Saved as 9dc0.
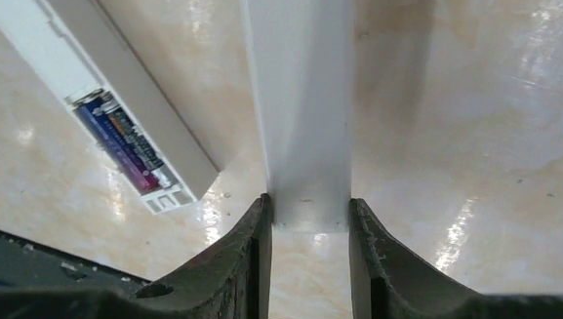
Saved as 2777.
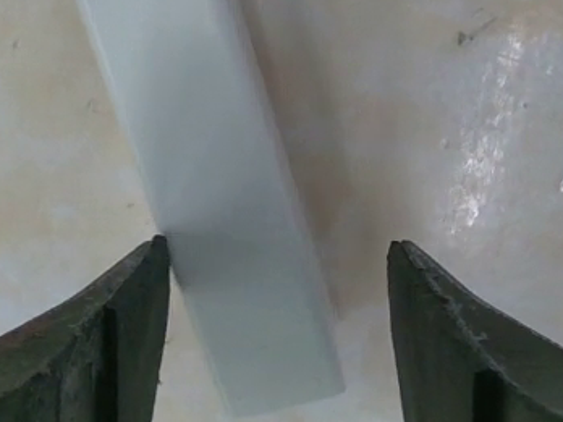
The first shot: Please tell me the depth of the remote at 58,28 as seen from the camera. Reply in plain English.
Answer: Close to 15.5 cm.
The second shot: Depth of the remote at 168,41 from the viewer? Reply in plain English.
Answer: Roughly 13.5 cm from the viewpoint.
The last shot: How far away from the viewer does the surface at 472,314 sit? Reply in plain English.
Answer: That's 10.2 cm.
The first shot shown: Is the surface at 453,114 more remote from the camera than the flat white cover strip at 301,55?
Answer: Yes.
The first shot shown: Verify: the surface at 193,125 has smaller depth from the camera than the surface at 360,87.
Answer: No.
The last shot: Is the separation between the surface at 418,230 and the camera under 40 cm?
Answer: Yes.
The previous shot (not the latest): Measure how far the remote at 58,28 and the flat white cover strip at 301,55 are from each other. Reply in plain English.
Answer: The distance is about 9.5 cm.
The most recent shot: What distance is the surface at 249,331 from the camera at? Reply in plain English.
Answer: Around 15.2 cm.
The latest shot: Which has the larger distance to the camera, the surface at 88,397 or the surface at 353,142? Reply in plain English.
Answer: The surface at 353,142 is farther.
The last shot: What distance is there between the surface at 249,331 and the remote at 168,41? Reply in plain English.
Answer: It comes to 6.3 cm.
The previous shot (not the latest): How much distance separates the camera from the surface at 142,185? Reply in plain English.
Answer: Estimated at 18.9 cm.
